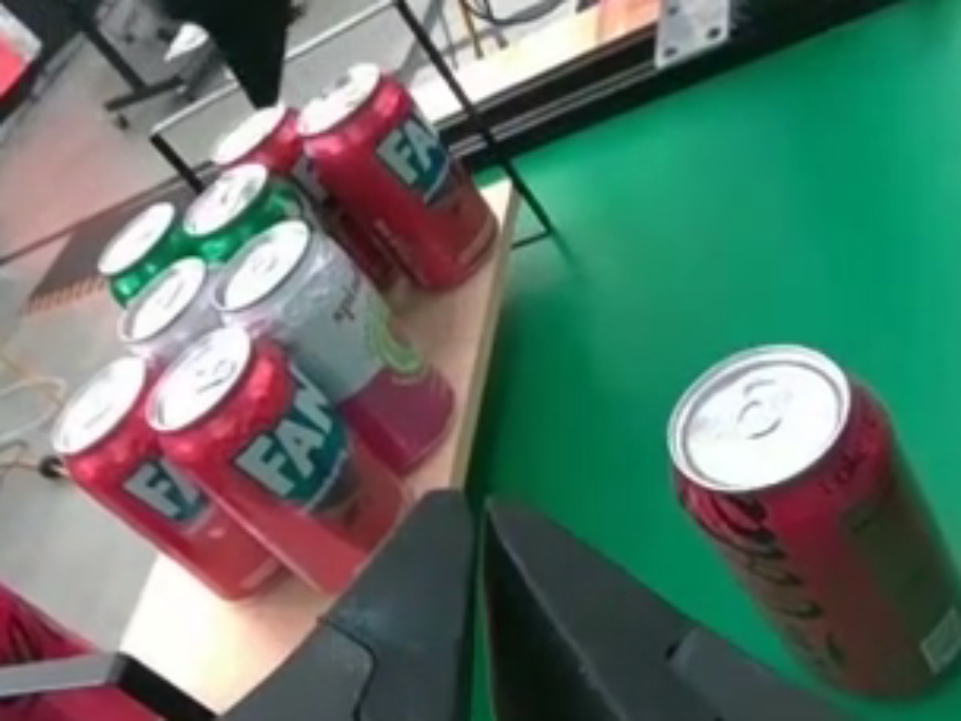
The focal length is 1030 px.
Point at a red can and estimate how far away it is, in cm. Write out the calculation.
Position in the image: (384, 162)
Opposite edges: (327, 92), (473, 271)
Span in the image = √((473 - 327)² + (271 - 92)²) = 231 px
Real span ≈ 12.8 cm
Distance from the camera = focal length · real span / span in the image = 1030 · 12.8 / 231 = 57.1 cm
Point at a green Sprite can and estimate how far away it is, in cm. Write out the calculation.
Position in the image: (251, 200)
Opposite edges: (185, 236), (286, 184)
Span in the image = √((286 - 185)² + (236 - 184)²) = 114 px
Real span ≈ 5.9 cm
Distance from the camera = focal length · real span / span in the image = 1030 · 5.9 / 114 = 53.3 cm
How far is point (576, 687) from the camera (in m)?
0.070
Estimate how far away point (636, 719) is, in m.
0.061
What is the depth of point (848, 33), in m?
0.612
